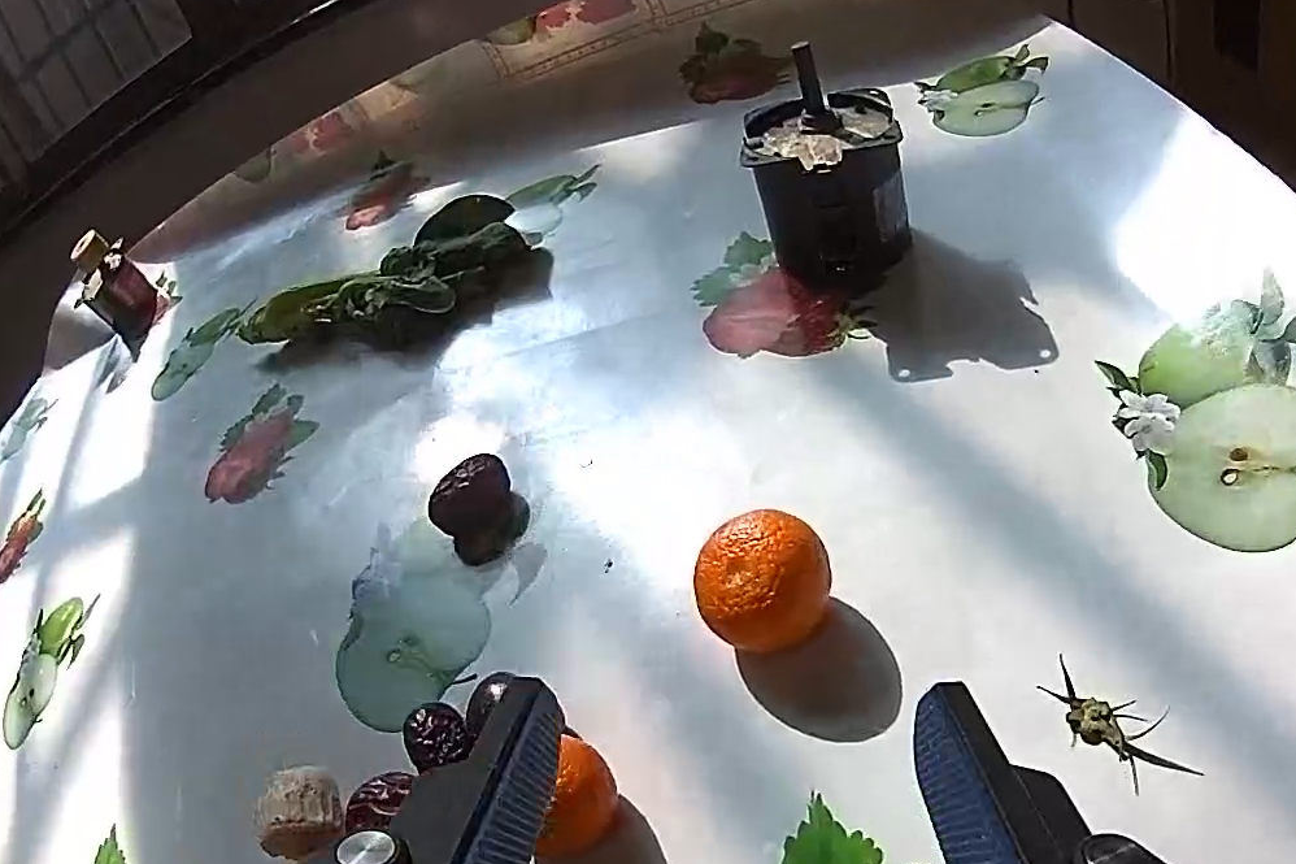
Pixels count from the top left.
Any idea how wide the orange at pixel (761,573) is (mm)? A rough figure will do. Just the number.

33

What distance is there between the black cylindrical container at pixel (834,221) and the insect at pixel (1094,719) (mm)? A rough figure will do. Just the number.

194

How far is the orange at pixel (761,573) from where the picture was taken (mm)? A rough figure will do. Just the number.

187

